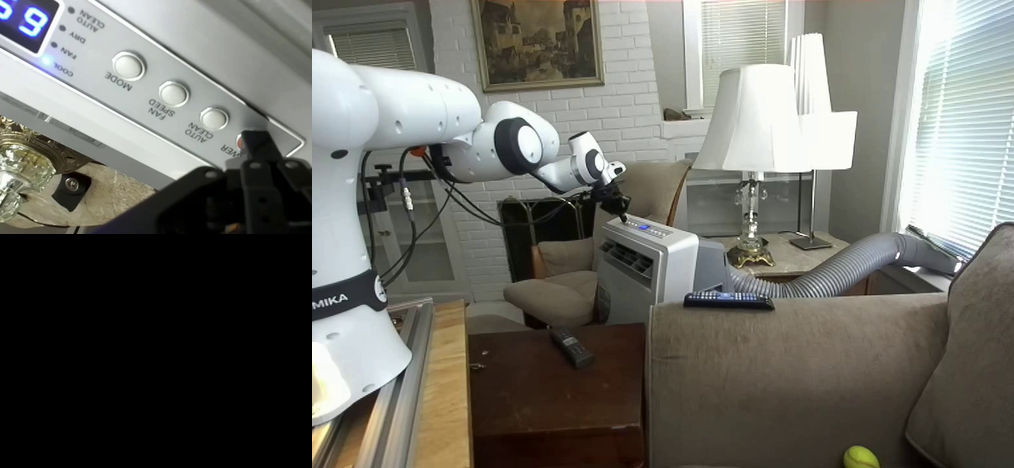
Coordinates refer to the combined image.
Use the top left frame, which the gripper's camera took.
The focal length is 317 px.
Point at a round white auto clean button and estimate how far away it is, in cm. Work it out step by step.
Pixel: (214, 118)
Opposite edges: (199, 119), (228, 119)
Size in the image = 228 - 199 = 29 px
Real size: about 1.6 cm
Distance = focal length * real size / size in the image = 317 * 1.6 / 29 = 17.5 cm
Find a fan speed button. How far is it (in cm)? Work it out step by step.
Pixel: (173, 95)
Opposite edges: (158, 94), (189, 94)
Size in the image = 189 - 158 = 31 px
Real size: about 1.6 cm
Distance = focal length * real size / size in the image = 317 * 1.6 / 31 = 16.4 cm
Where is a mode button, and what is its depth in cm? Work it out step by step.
Pixel: (128, 65)
Opposite edges: (116, 54), (140, 78)
Size in the image = sqrt((140 - 116)^2 + (78 - 54)^2) = 34 px
Real size: about 1.6 cm
Distance = focal length * real size / size in the image = 317 * 1.6 / 34 = 14.9 cm
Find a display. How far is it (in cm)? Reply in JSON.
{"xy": [5, 0], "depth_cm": 14.1}
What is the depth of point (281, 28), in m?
0.155
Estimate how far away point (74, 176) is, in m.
0.750
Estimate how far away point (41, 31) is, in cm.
14.9
